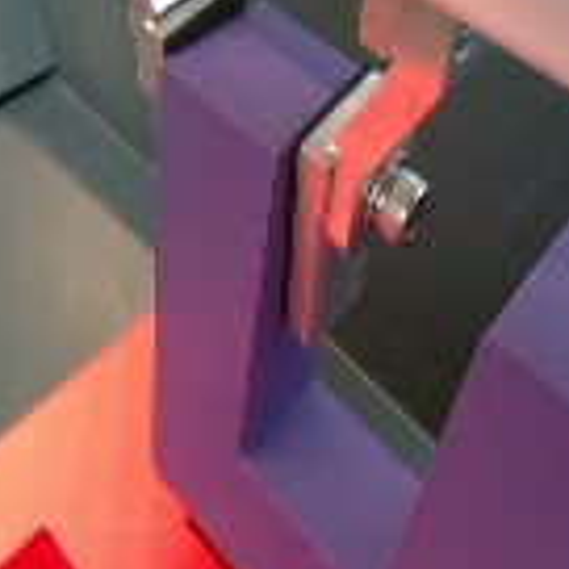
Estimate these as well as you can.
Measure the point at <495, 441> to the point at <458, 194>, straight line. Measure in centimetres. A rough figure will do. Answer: 18 centimetres
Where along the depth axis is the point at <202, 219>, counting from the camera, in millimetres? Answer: 135 millimetres
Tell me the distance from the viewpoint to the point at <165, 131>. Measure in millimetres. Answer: 134 millimetres
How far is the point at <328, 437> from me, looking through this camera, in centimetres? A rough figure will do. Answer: 17 centimetres
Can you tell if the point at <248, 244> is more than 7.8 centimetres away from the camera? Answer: yes
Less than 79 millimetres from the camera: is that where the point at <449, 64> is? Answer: no
